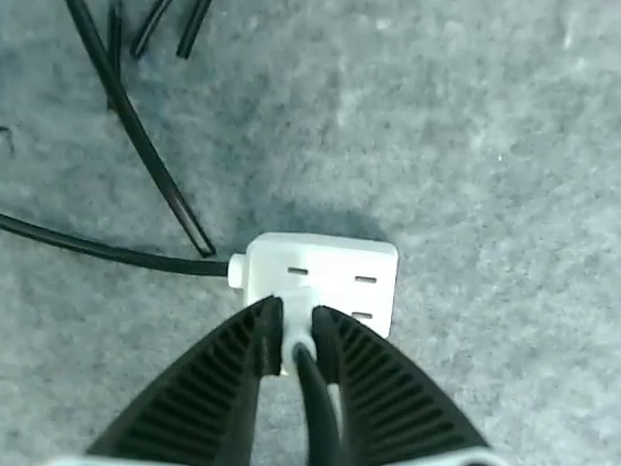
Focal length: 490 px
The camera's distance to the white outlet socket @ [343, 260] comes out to 15.4 centimeters.
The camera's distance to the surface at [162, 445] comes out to 8.1 centimeters.
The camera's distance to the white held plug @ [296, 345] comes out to 12.0 centimeters.
